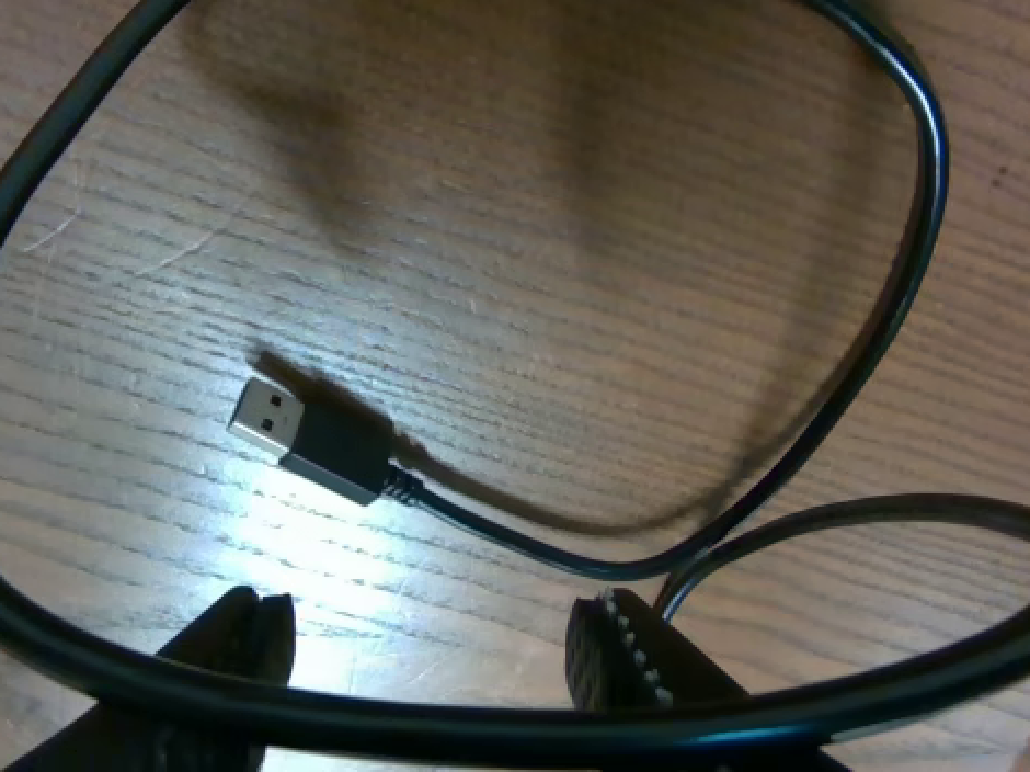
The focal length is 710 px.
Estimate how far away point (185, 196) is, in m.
0.13
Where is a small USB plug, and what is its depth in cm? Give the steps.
Position in the image: (332, 444)
Edge pixels: (240, 402), (393, 473)
Size in pixels = sqrt((393 - 240)**2 + (473 - 402)**2) = 169 px
Real size ~ 3.5 cm
Distance = focal length * real size / size in pixels = 710 * 3.5 / 169 = 14.7 cm
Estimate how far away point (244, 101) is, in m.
0.12
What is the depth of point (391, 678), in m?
0.18
